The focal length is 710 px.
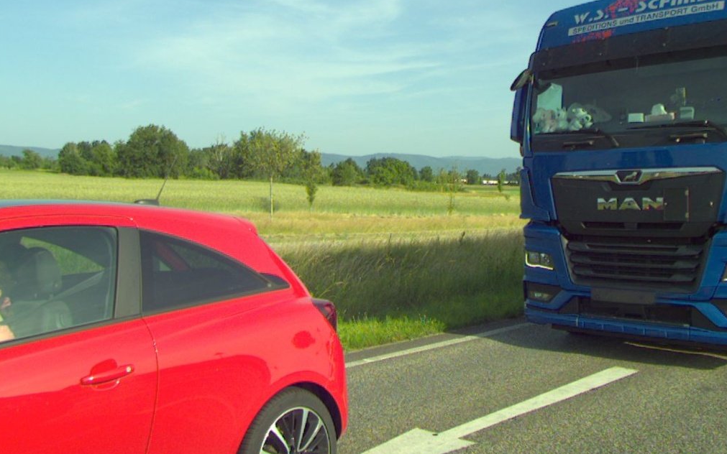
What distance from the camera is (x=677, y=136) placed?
7.13 meters

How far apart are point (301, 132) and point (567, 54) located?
83.3 ft

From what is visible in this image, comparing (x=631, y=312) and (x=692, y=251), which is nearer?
(x=692, y=251)

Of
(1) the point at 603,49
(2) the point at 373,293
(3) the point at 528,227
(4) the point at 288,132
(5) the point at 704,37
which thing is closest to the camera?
(5) the point at 704,37

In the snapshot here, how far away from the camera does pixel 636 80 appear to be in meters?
8.69

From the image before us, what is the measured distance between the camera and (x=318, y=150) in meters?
49.4

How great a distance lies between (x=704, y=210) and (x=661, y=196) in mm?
359

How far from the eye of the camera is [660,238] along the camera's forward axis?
7305mm

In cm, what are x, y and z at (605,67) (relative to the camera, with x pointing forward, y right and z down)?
(895, 284, -184)

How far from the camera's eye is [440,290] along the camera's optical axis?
1225 centimetres

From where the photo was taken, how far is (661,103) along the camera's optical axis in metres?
8.69

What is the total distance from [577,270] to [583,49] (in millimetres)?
2238

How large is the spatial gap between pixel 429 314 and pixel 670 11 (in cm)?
431

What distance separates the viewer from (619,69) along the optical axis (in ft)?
29.2

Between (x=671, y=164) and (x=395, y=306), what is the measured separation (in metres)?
4.97

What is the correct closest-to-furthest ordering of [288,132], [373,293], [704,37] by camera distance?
[704,37]
[373,293]
[288,132]

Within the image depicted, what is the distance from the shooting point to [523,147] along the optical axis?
8164 millimetres

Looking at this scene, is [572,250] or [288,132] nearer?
[572,250]

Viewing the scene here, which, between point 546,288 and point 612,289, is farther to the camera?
point 546,288

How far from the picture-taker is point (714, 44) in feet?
23.6

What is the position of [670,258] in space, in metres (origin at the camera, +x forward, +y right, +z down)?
(7.22, 2.85, 0.28)

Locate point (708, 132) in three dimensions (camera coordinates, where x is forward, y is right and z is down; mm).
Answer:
(6930, 3069, -834)

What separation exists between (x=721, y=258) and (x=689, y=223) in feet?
1.33
